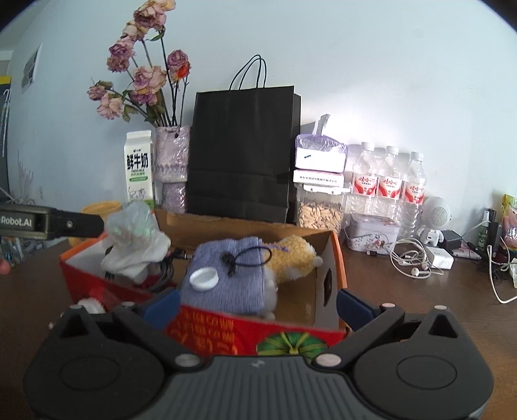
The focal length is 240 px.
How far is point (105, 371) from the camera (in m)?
0.044
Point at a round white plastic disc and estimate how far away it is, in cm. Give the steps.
Location: (203, 279)
Edges: (191, 284), (217, 274)
Span in pixels = √((217 - 191)² + (284 - 274)²) = 28 px
Real span ≈ 2.9 cm
Distance = focal length × real span / span in pixels = 240 × 2.9 / 28 = 24.9 cm
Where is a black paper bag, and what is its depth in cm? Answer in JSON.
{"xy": [243, 134], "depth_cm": 50.4}
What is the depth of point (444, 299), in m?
0.300
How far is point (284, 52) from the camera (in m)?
0.492
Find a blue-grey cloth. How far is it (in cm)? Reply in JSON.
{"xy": [239, 293], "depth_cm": 21.9}
